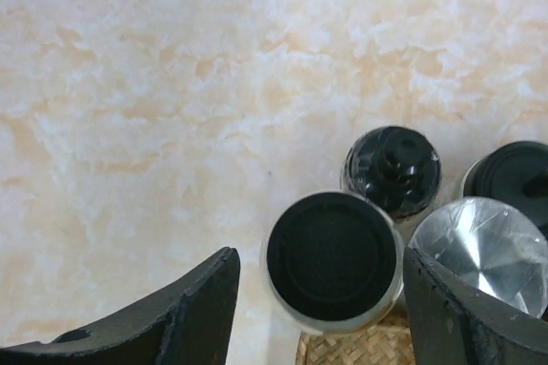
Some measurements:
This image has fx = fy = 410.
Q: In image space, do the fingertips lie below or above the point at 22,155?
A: Below.
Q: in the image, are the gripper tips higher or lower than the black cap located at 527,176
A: Lower.
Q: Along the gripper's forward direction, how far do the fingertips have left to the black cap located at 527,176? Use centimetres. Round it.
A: 9 cm.
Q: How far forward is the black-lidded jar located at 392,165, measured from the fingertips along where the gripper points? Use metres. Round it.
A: 0.07 m.
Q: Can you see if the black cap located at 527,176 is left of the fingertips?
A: No.
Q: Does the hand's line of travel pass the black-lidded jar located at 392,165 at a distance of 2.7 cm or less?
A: No.
